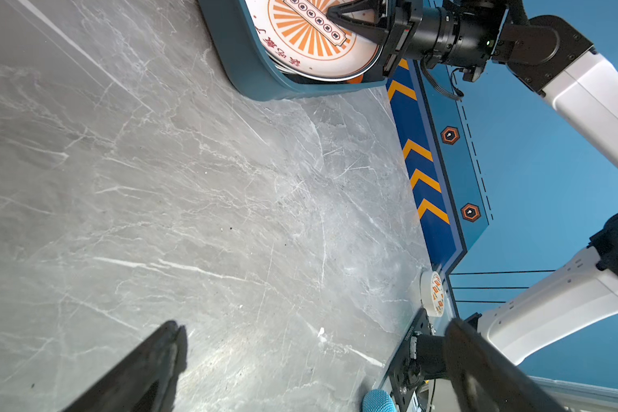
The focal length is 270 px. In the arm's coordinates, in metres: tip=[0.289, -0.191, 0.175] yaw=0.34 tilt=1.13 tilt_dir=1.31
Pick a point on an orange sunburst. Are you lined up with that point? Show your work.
Orange sunburst: at (297, 51)
Going straight down, the gripper lands at: (130, 318)
Error right in the picture ≈ 0.092 m
Error up in the picture ≈ 0.258 m
Picture right, in the arm's axes = (cos(yaw), sin(yaw)) = (cos(0.34), sin(0.34)) = (0.943, 0.333)
Picture up, in the arm's axes = (-sin(yaw), cos(yaw)) = (-0.333, 0.943)
Move = error right × picture right + error up × picture up = 0.092 × (0.943, 0.333) + 0.258 × (-0.333, 0.943) = (0.001, 0.274) m
Goal = tip + move = (0.289, -0.191) + (0.001, 0.274) = (0.290, 0.083) m
Length of the move = √(0.001² + 0.274²) = 0.274 m
Lined up (within 0.02 m)? 0.274 ≥ 0.02, so no
